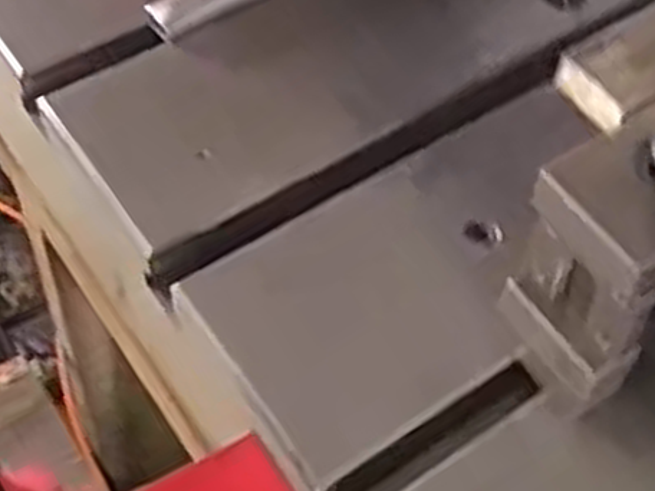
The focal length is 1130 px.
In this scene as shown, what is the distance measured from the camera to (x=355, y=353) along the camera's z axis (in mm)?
857

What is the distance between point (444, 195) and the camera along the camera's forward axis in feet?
2.731

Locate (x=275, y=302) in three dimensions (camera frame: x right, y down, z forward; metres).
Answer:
(-0.038, 0.041, 0.852)

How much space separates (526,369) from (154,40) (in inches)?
15.85

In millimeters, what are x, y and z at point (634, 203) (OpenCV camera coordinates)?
(179, -25, 654)

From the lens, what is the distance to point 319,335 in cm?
84.9

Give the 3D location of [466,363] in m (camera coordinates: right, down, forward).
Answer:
(0.101, 0.085, 0.831)

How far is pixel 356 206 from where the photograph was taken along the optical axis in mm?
841

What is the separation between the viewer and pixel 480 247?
832mm

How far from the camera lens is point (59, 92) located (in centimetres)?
86.9

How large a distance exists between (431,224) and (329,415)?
0.162m

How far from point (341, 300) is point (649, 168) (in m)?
0.284

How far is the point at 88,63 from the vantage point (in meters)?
0.901

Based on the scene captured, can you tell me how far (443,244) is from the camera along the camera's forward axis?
2.743 feet

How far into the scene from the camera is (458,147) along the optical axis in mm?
833
